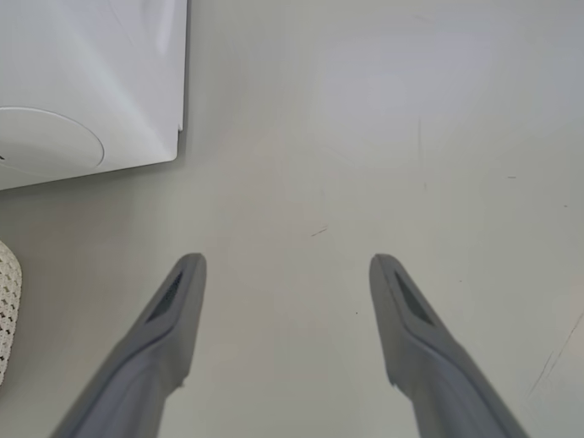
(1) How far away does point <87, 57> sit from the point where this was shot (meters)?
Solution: 0.269
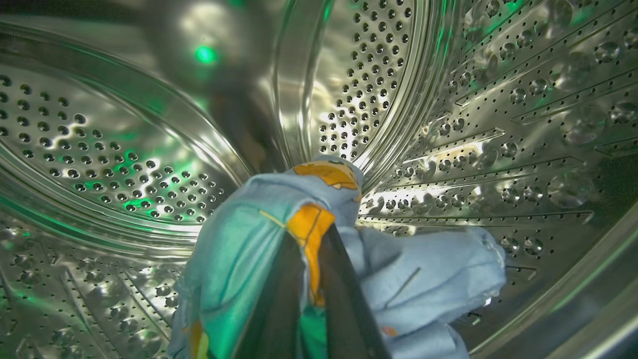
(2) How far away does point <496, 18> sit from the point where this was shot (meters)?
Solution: 0.214
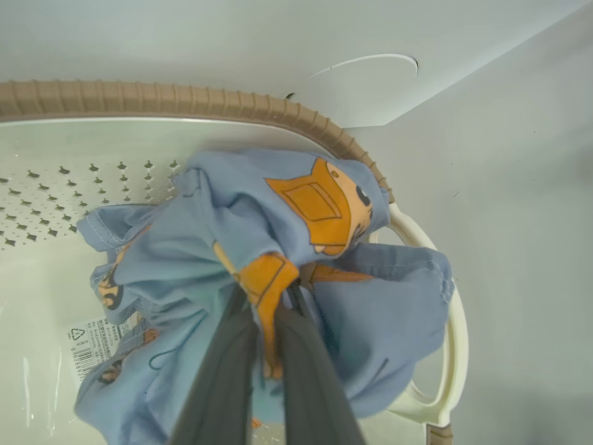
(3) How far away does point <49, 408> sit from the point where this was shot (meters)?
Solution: 0.179
